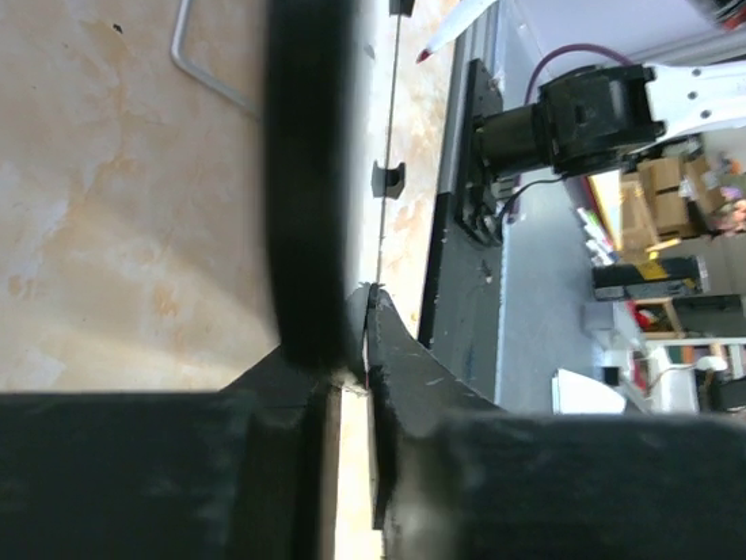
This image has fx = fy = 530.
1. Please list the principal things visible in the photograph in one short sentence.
The view includes dark gripper fingers, a pale mottled surface, a bent rod, a black and white robotic arm, cables, and cardboard boxes.
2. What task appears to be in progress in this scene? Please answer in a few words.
Robotic manipulation at a tabletop.
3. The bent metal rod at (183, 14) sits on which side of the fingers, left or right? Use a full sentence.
Compared with the jaws, the bent metal rod at (183, 14) is off to the left.
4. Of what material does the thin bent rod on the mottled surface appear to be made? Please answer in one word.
Metal
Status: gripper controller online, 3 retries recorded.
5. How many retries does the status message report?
3 retries
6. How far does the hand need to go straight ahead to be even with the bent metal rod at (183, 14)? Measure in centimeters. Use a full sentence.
The forward distance from the fingertips along the gripper's pointing direction to the bent metal rod at (183, 14) is 16.5 cm.
